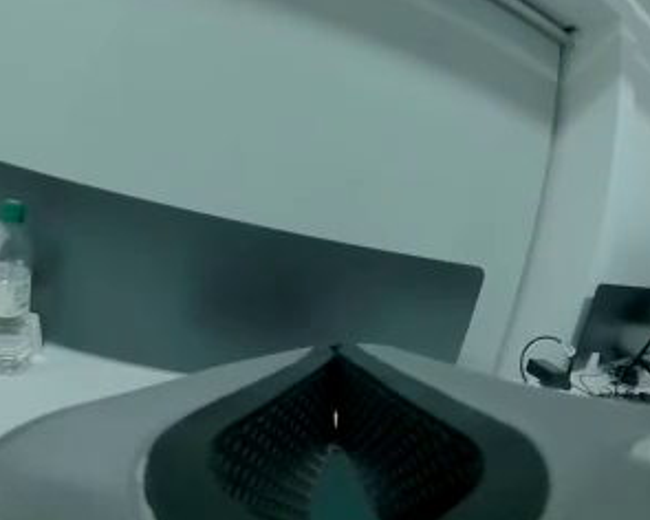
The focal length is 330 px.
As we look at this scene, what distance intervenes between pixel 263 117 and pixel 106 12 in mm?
433

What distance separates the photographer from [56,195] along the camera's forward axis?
378mm

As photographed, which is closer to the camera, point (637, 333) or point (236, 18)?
point (236, 18)

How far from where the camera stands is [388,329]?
1.835 feet

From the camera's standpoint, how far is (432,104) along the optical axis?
75.0cm

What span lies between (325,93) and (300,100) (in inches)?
2.33

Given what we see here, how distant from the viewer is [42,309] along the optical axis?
42.1cm

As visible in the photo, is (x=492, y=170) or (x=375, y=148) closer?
(x=375, y=148)

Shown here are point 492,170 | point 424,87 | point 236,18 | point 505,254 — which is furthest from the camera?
point 505,254

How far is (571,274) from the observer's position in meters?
0.812

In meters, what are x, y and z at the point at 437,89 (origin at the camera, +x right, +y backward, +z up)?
(0.289, -0.742, 0.429)

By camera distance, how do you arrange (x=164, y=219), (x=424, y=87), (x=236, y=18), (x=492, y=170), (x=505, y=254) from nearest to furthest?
(x=164, y=219) → (x=236, y=18) → (x=424, y=87) → (x=492, y=170) → (x=505, y=254)

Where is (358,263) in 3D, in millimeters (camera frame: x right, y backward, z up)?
(50, -511, -6)

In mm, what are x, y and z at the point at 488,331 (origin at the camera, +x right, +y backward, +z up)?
(497, -979, -236)

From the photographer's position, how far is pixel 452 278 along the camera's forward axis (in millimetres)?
564

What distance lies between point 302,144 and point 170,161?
29.0 centimetres

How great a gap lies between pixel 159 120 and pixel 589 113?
1.161 metres

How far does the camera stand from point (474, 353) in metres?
0.985

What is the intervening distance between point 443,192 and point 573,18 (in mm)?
751

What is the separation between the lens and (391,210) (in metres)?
0.797

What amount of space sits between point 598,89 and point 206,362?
1203 millimetres

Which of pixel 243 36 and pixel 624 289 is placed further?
pixel 624 289

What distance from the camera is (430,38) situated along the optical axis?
0.702 metres
